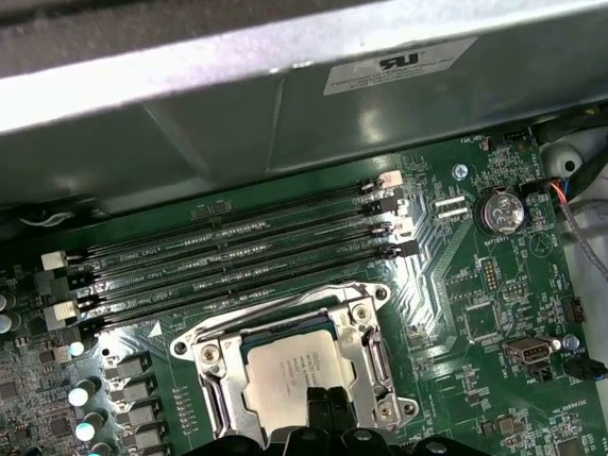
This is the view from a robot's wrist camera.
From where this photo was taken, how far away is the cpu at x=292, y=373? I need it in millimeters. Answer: The camera is 182 millimeters from the cpu at x=292, y=373.
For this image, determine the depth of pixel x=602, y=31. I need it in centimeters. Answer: It's about 10 centimeters away.
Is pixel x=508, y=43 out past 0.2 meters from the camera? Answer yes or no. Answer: no
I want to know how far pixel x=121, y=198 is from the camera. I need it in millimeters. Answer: It's roughly 173 millimeters from the lens.
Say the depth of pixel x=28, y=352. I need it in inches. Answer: About 7 inches.
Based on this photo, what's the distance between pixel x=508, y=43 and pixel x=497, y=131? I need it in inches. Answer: My estimate is 5 inches.
